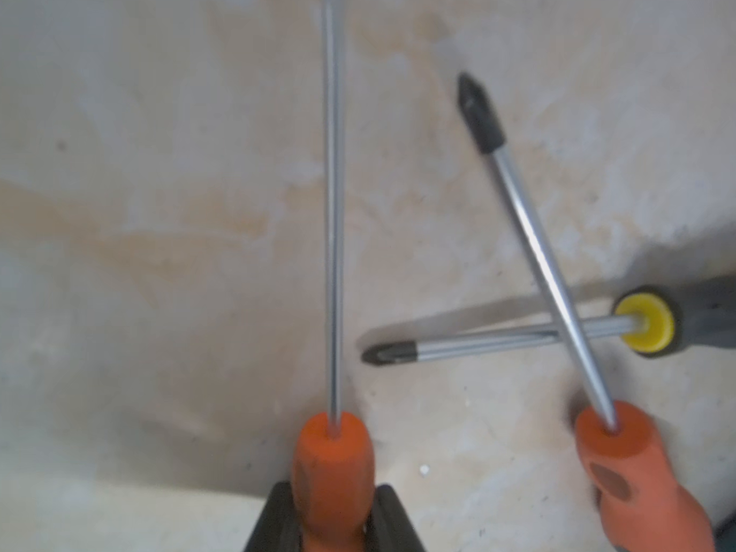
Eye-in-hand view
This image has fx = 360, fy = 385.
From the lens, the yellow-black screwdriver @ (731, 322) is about 0.100 m away.
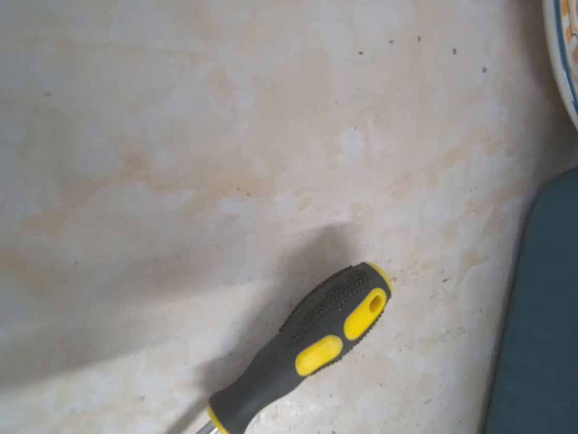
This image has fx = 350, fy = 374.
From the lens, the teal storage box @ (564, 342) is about 0.181 m away.
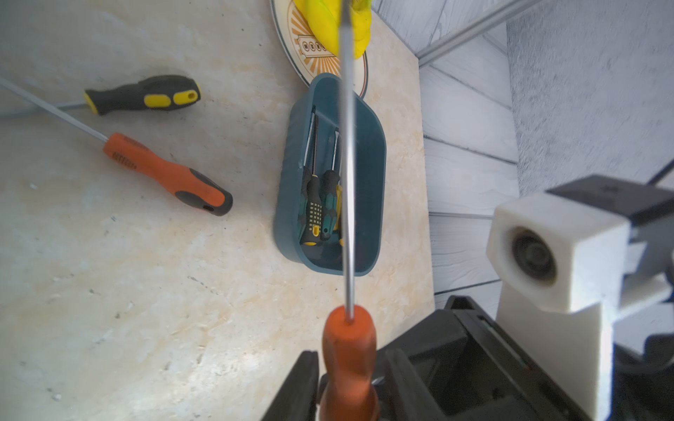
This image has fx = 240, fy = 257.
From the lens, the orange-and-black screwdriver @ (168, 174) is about 0.206 m away.
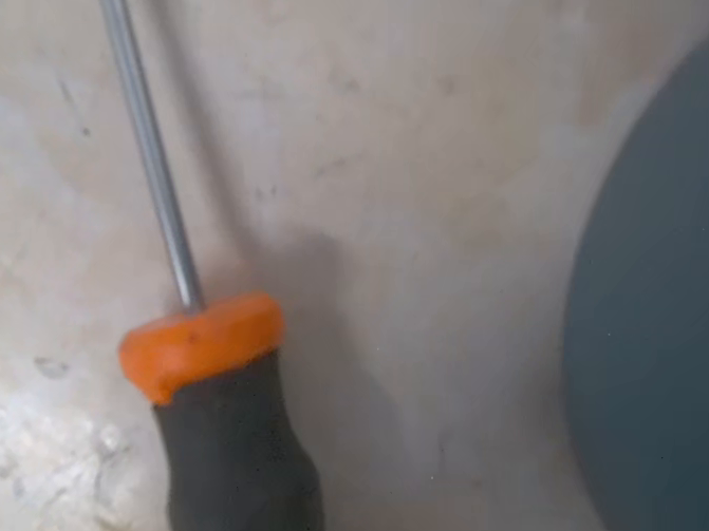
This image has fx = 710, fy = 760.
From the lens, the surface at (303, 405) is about 0.094 m away.
